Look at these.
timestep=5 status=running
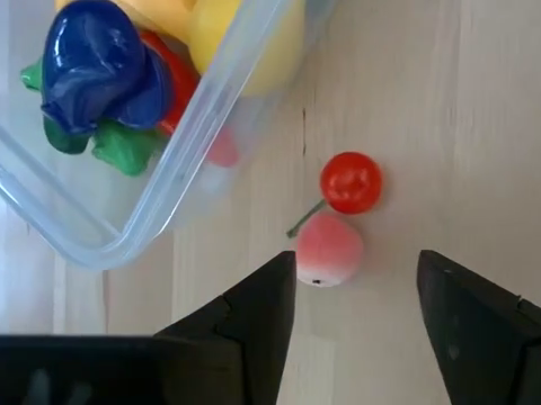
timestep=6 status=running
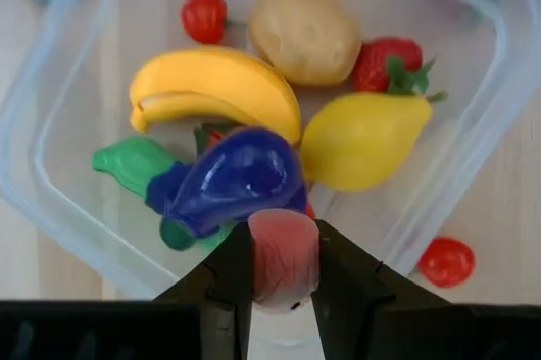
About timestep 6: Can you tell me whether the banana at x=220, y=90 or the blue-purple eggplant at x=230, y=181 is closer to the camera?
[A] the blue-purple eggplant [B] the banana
[A]
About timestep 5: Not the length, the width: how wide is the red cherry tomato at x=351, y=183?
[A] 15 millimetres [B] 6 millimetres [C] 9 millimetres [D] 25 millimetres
[D]
